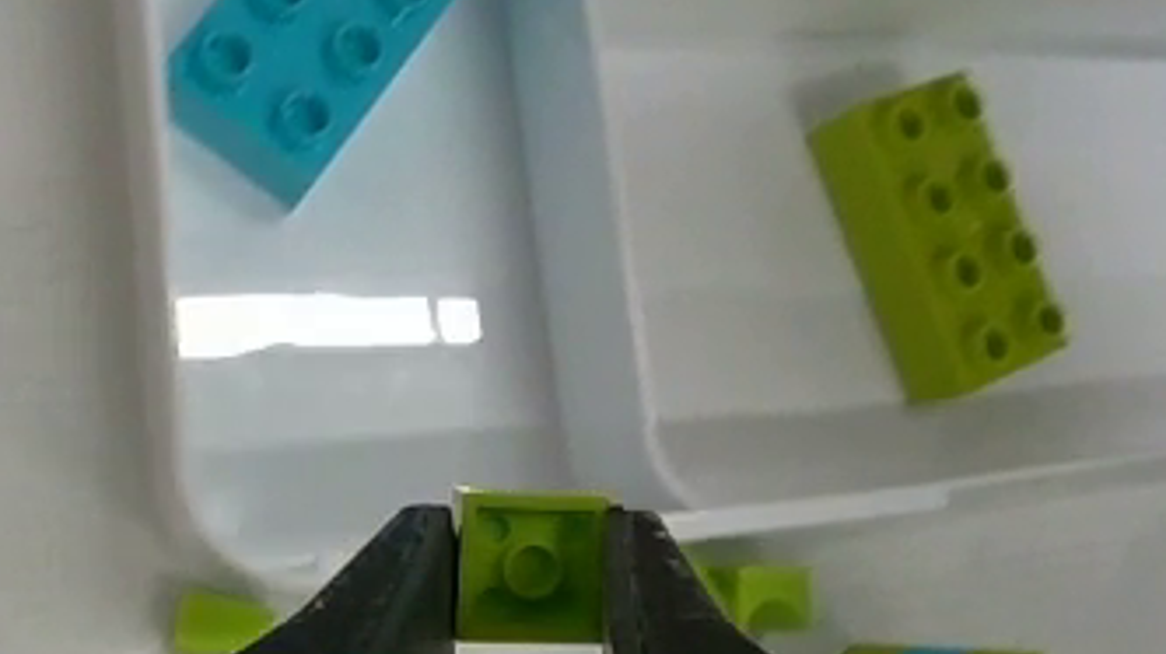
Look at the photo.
width of the lime green brick at 919,180?
(A) 35 mm
(B) 62 mm
A
For the log: distance between the small square teal-blue plastic brick at 302,40 and the lime green brick at 919,180?
(A) 72 mm
(B) 124 mm
B
Given the small square teal-blue plastic brick at 302,40 and the lime green brick at 919,180, return the one closer to the camera.
(A) the lime green brick
(B) the small square teal-blue plastic brick
B
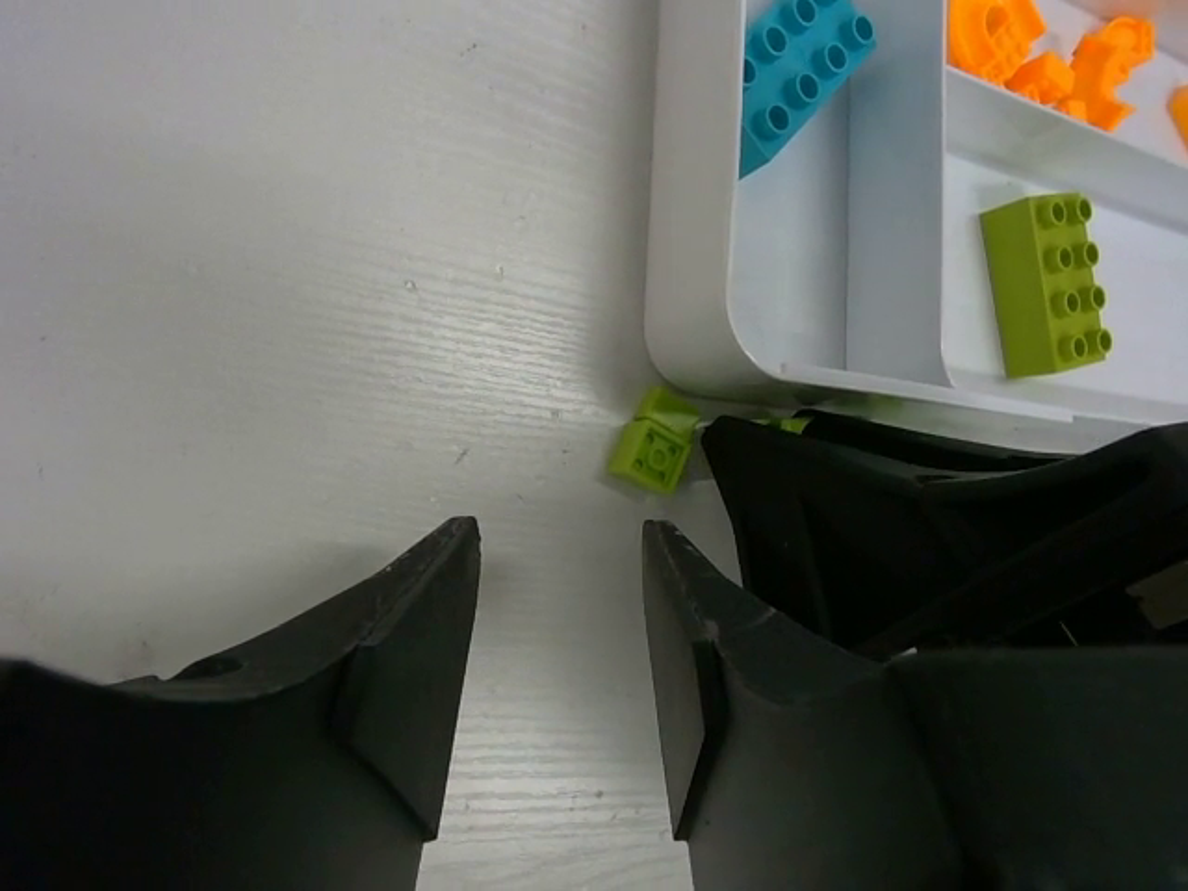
width of the lime eight-stud brick at 1042,255?
(A) 19 mm
(B) 63 mm
(C) 35 mm
(D) 113 mm
C
For the log: distance between the white tray at 765,251 and the lime eight-stud brick at 1042,255?
(A) 107 mm
(B) 200 mm
(C) 58 mm
(D) 31 mm
A
